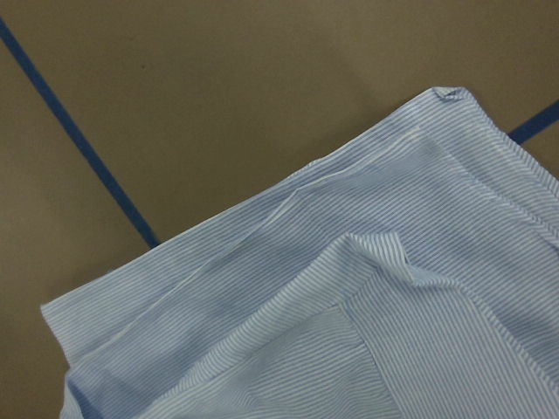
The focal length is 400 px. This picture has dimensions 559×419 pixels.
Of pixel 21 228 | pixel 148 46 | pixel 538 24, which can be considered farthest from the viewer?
pixel 21 228

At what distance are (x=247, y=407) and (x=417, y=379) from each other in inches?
4.35

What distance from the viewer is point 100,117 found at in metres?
0.288

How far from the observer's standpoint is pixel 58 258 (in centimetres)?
30.6

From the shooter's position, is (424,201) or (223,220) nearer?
(424,201)

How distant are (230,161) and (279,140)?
36 mm

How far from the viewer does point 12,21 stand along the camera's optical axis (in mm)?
297

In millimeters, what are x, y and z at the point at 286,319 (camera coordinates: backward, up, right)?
(-255, -71, 4)

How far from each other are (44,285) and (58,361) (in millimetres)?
62

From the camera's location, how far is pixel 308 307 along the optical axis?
25.3 centimetres

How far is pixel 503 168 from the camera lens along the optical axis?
0.235m

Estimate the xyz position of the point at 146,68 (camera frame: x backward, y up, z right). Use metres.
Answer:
(-0.278, 0.096, -0.092)

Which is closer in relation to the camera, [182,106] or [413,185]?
[413,185]

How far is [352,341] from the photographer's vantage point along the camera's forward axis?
0.829 ft

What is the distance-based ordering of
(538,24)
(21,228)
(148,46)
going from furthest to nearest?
1. (21,228)
2. (148,46)
3. (538,24)

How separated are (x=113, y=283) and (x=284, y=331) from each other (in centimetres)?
13.0

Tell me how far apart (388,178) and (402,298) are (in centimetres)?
7.3

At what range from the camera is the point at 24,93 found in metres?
0.301

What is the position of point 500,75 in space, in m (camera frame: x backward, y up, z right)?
(-0.235, 0.078, 0.128)

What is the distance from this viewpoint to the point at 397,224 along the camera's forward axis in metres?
0.249

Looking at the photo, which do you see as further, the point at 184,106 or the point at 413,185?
the point at 184,106

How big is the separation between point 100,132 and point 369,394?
25.6 cm

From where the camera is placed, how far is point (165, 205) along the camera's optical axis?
284mm
